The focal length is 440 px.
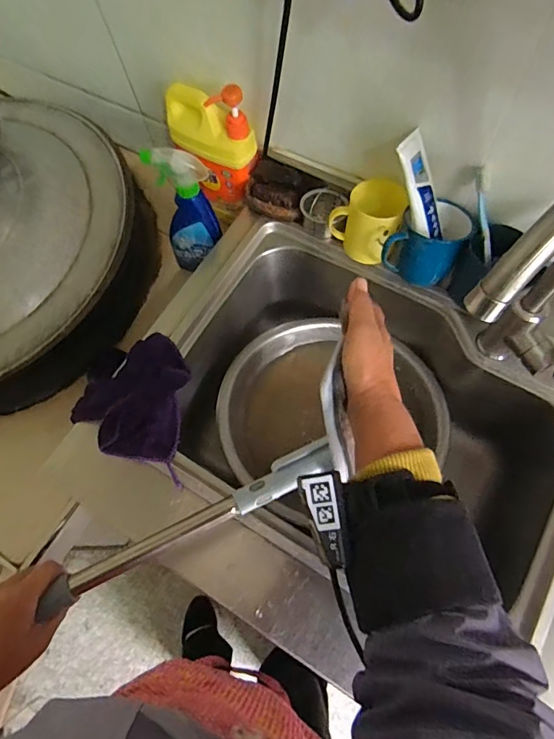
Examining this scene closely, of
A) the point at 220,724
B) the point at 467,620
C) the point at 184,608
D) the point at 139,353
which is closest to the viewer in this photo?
the point at 467,620

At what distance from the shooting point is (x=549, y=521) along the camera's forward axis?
1.786 feet

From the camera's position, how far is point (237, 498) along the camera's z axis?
1.530 ft

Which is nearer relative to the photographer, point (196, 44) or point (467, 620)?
point (467, 620)

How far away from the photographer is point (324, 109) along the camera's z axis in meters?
0.599

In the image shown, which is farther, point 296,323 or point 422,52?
point 296,323

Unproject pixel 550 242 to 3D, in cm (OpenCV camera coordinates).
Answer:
(16.9, -7.9, 27.2)

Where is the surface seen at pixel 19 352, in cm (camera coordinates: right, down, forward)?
(-37.9, -2.5, 64.9)

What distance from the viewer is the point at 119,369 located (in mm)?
626

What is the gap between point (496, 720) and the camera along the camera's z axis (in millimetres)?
219

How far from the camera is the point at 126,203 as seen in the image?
0.721 meters

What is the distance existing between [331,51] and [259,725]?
732 mm

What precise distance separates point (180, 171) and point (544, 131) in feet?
1.467

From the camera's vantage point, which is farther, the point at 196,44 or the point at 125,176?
the point at 125,176

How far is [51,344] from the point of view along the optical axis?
0.657m

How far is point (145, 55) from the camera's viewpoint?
0.697 m

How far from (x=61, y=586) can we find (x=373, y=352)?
0.376 metres

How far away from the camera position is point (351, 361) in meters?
0.370

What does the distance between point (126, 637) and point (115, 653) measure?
0.042 meters

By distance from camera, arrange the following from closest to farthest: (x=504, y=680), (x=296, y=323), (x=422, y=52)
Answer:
1. (x=504, y=680)
2. (x=422, y=52)
3. (x=296, y=323)

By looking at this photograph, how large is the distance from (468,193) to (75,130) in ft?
2.238

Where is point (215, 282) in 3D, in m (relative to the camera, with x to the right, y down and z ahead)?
(-0.096, -0.134, 0.679)

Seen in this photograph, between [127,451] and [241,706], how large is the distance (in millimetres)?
316
